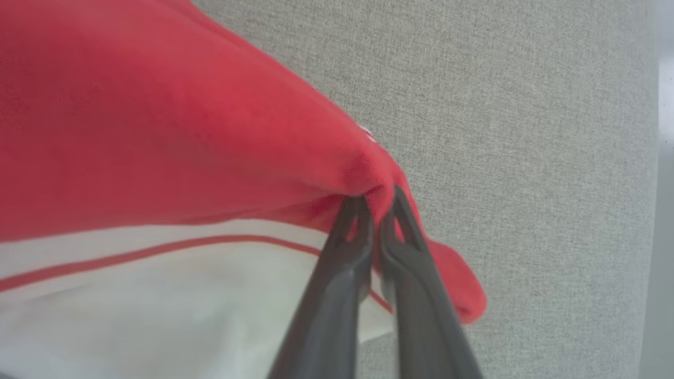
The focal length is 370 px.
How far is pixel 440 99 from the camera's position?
0.595 ft

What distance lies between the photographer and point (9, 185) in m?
0.116

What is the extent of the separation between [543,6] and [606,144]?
9.8 centimetres

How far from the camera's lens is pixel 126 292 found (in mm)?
135

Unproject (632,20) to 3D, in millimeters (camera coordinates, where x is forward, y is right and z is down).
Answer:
(240, 211, -119)

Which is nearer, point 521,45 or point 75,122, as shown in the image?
point 75,122

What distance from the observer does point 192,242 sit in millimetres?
138

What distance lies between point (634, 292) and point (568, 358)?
0.072m

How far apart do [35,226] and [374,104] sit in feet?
0.431

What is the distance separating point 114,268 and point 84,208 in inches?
0.91

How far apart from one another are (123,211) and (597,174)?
255 mm

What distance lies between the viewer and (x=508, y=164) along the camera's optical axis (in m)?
0.198

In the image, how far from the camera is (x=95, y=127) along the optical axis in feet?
0.380

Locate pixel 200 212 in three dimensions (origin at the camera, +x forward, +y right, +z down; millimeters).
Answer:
(133, -46, 8)

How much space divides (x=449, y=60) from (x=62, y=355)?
7.83 inches

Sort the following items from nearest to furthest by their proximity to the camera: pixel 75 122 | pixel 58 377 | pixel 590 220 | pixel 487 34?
pixel 75 122 → pixel 58 377 → pixel 487 34 → pixel 590 220

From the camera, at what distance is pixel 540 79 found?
0.675ft

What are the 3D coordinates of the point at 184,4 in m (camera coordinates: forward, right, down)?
(0.137, -0.057, -0.069)

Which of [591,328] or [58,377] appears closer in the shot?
[58,377]

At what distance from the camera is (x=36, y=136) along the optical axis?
11.4 centimetres

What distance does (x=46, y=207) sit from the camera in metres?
0.121

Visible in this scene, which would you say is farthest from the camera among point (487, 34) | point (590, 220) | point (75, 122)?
point (590, 220)

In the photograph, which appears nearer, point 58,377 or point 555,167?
point 58,377
